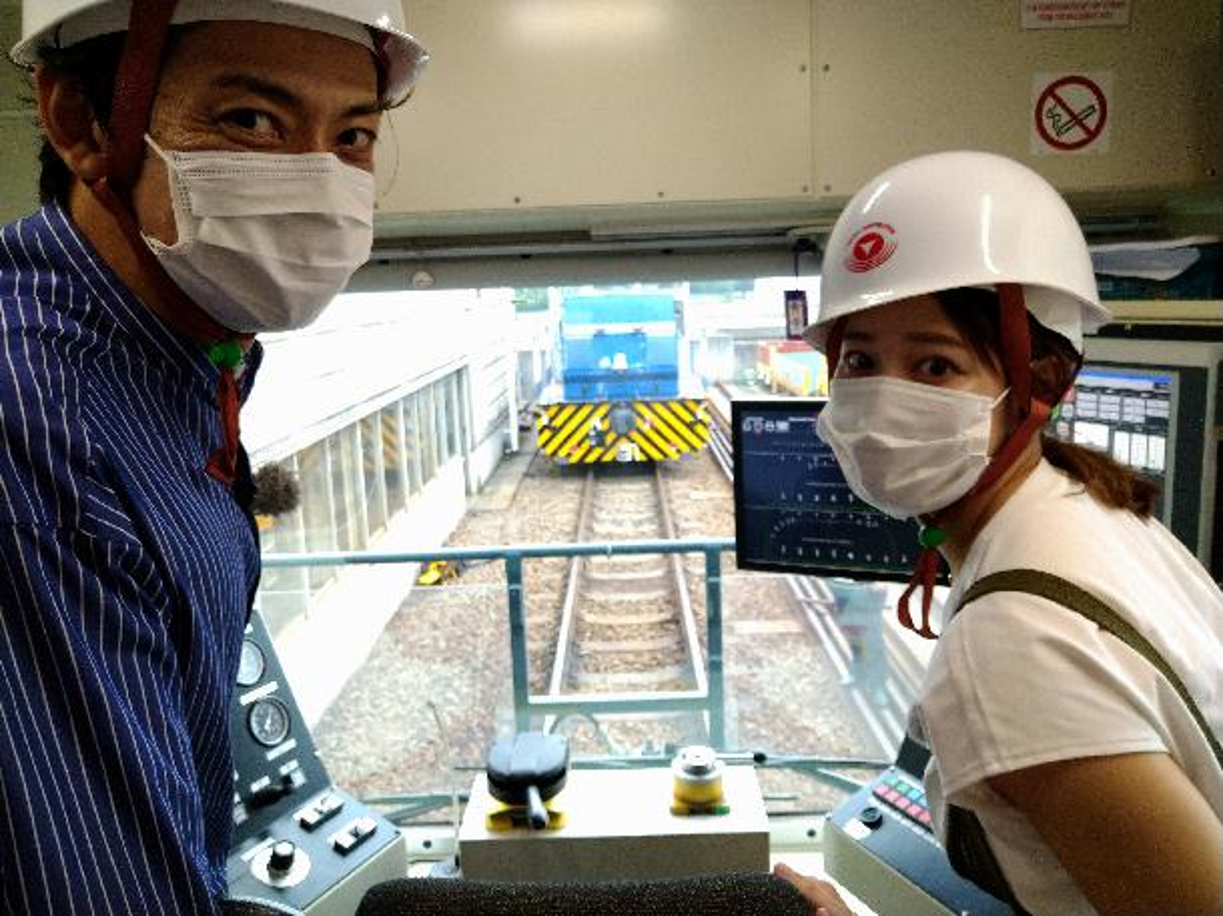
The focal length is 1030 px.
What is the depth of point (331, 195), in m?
0.76
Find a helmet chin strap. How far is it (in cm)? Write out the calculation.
Position in the image: (1001, 460)
Opposite edges: (917, 632), (1021, 287)
Span in pixels = sqrt((1021 - 917)^2 + (632 - 287)^2) = 360 px
Physical span: about 28.5 cm
Depth = focal length * physical span / span in pixels = 1030 * 28.5 / 360 = 81.5 cm
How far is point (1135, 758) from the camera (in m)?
0.66
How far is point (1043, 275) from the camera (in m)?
0.81
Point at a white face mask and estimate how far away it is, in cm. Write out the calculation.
Position in the image: (265, 233)
Opposite edges: (145, 237), (371, 233)
Span in pixels = sqrt((371 - 145)^2 + (237 - 233)^2) = 226 px
Physical span: about 16.5 cm
Depth = focal length * physical span / span in pixels = 1030 * 16.5 / 226 = 75.2 cm
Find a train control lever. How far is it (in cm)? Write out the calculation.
Position in the image: (528, 780)
Opposite edges: (514, 826), (540, 732)
Span in pixels = sqrt((540 - 514)^2 + (826 - 732)^2) = 98 px
Physical span: about 10.5 cm
Depth = focal length * physical span / span in pixels = 1030 * 10.5 / 98 = 110.4 cm
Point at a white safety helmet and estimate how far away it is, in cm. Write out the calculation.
Position in the image: (957, 243)
Opposite edges: (829, 239), (1085, 247)
Span in pixels = sqrt((1085 - 829)^2 + (247 - 239)^2) = 256 px
Physical span: about 20.9 cm
Depth = focal length * physical span / span in pixels = 1030 * 20.9 / 256 = 84.1 cm
